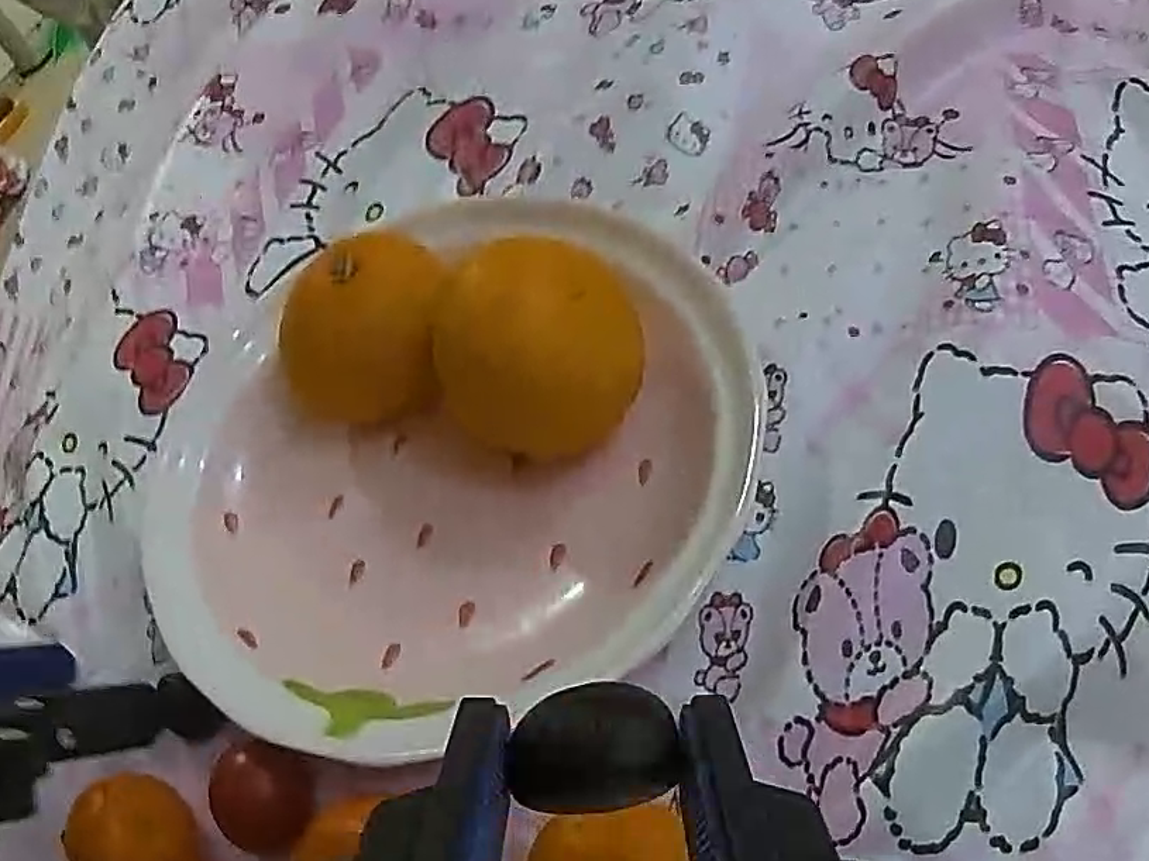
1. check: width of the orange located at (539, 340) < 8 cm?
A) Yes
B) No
A
